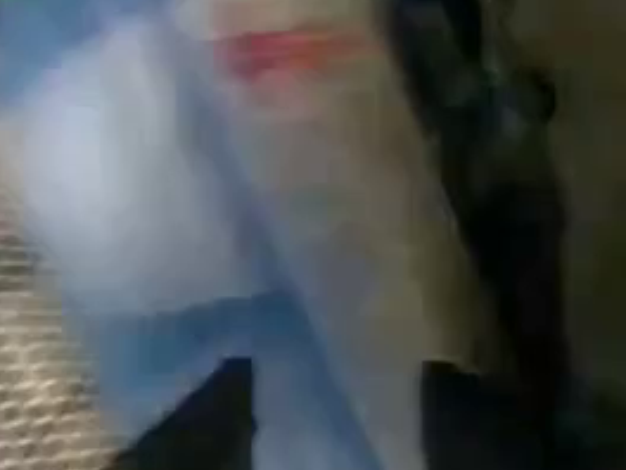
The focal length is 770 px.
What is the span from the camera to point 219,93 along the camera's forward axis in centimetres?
11.1

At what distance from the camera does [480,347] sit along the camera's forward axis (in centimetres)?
11.9

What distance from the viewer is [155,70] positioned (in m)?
0.111

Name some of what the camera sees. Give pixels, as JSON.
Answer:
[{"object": "blurred blue see-through packet", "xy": [240, 198]}]

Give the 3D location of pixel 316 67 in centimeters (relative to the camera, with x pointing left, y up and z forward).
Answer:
(0.0, 2.4, 11.4)

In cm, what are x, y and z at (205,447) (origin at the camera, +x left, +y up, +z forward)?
(1.1, -2.1, 7.5)

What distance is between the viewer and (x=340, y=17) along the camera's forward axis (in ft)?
0.378

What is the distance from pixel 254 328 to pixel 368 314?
0.66 inches

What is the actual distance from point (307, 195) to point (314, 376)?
0.026 meters

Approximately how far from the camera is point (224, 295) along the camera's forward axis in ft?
0.370

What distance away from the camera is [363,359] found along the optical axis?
0.112 metres

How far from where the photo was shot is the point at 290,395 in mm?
111

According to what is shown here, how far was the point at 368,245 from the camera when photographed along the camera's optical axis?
114mm

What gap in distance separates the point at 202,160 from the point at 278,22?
23mm
